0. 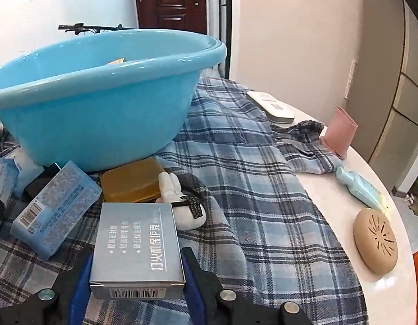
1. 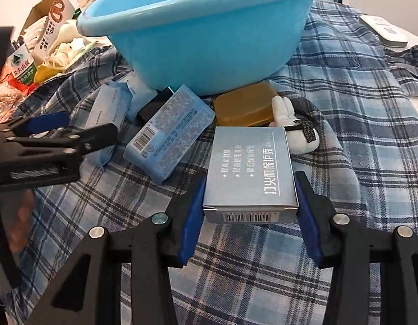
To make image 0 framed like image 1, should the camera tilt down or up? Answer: Down
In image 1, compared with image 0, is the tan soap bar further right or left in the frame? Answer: Right
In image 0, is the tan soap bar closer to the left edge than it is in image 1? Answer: Yes
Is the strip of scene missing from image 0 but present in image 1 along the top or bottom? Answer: Bottom
